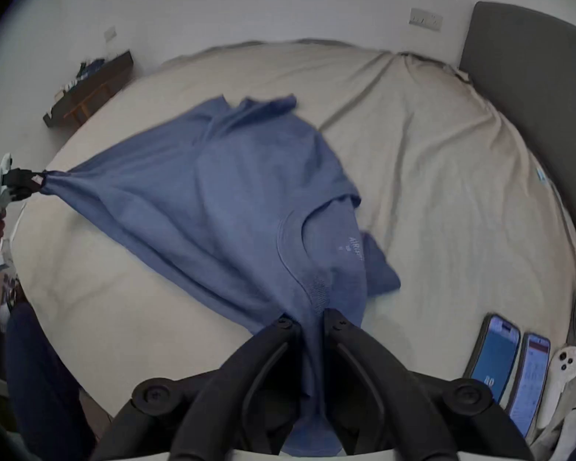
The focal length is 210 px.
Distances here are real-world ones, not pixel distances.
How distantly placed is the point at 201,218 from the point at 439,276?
28.1 centimetres

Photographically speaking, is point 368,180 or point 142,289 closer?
point 142,289

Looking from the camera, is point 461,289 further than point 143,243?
No

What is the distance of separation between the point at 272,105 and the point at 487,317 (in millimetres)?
475

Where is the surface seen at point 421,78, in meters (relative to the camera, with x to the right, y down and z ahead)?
(0.460, -0.544, 0.506)

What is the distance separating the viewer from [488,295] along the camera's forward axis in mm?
166

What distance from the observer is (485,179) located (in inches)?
9.95

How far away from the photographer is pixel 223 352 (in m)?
0.175

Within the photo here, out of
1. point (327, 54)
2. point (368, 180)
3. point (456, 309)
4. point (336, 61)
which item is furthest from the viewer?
point (327, 54)

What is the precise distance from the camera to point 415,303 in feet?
0.594

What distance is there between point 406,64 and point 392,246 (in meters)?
0.910

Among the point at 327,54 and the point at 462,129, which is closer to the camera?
the point at 462,129

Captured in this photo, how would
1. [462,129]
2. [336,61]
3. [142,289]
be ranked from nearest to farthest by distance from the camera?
[142,289] → [462,129] → [336,61]

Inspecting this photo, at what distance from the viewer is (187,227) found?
231 millimetres

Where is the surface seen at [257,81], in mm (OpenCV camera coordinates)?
(-97, -413, 489)

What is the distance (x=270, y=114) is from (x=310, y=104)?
0.328ft

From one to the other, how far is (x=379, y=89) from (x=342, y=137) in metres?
0.283

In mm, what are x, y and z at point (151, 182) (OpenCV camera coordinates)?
(-218, -73, 283)

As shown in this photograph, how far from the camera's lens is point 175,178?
28.1 cm

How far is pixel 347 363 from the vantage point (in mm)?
65

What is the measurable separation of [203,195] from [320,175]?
5.56 inches

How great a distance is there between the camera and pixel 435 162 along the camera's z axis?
27.8 centimetres

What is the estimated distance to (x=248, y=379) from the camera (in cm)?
5.6
